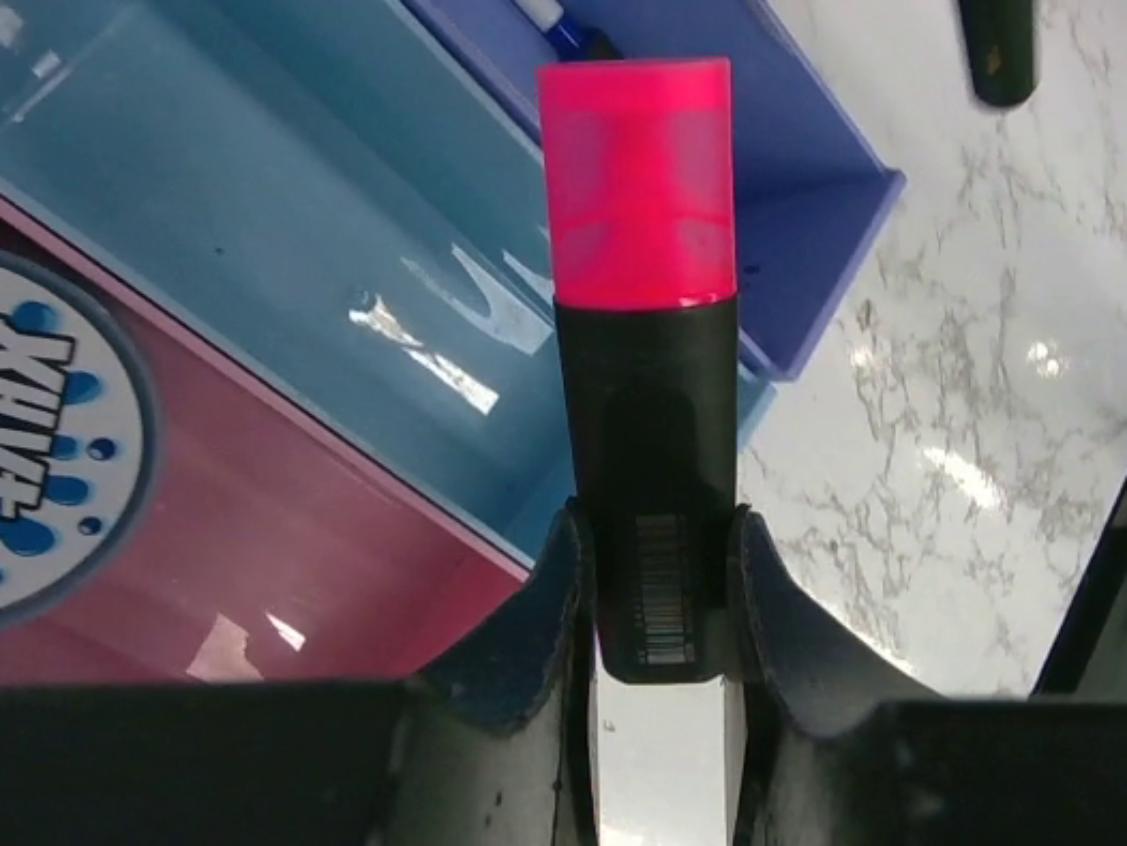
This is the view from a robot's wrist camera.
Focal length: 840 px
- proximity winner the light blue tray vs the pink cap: the pink cap
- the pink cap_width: 2.5 centimetres
